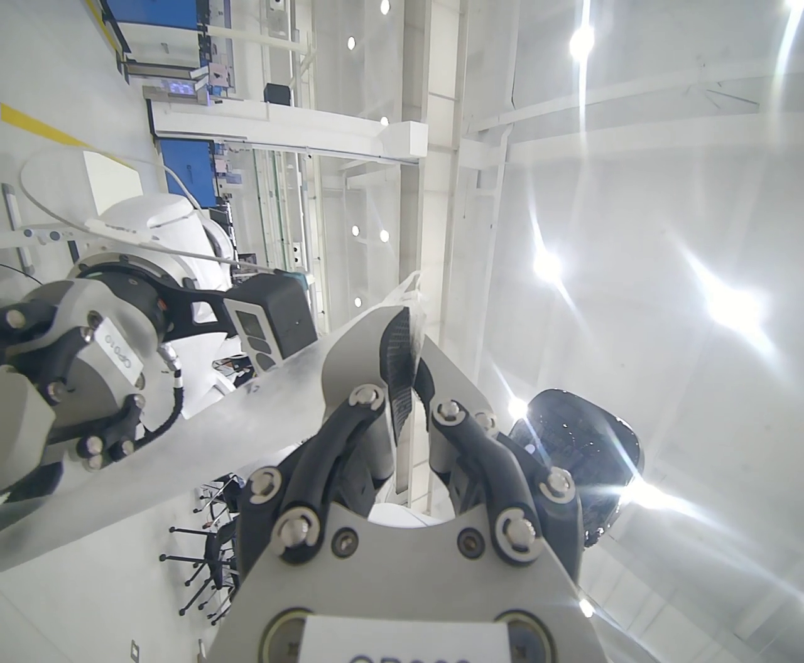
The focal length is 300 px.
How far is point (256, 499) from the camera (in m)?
0.067
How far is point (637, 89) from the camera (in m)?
3.203
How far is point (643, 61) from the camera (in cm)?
307.8
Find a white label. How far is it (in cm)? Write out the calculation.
Location: (110, 339)
Edges: (99, 326), (139, 376)
Span in the image = √((139 - 99)² + (376 - 326)²) = 64 px
Physical span ≈ 3.2 cm
Distance = focal length · physical span / span in the image = 300 · 3.2 / 64 = 15.0 cm
